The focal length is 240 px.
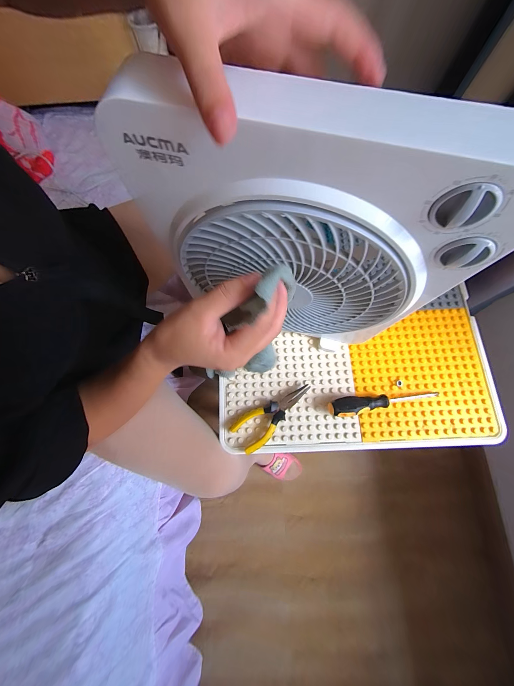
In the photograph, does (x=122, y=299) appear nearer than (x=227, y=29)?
No

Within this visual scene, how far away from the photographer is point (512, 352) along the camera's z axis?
62.9 centimetres

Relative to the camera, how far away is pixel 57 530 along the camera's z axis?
0.42m

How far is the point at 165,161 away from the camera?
17.6 cm

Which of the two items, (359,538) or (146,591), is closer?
(146,591)

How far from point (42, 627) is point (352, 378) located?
66.7 cm

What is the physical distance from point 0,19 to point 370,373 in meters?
1.00

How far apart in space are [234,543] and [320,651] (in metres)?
0.35

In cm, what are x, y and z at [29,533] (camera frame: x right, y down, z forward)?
(-41.0, 34.3, 42.4)

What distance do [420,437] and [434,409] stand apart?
5.9 cm

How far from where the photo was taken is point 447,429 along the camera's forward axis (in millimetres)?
418

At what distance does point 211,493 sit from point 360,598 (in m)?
0.78

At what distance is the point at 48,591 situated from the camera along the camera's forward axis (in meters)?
0.40

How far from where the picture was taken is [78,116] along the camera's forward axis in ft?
2.15

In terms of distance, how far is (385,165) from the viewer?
0.14m

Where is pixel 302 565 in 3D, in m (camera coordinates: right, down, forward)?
(0.138, 0.671, 0.711)

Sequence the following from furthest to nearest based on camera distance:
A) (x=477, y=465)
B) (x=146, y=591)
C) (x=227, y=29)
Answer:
(x=477, y=465), (x=146, y=591), (x=227, y=29)

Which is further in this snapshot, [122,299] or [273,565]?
[273,565]

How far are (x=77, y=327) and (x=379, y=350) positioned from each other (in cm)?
51.7

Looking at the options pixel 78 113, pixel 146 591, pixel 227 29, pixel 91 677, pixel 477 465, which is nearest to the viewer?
pixel 227 29

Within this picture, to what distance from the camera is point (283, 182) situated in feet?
0.55

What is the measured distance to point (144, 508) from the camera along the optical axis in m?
0.48

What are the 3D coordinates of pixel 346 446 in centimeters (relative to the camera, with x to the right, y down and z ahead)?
(15.8, 18.3, 41.5)
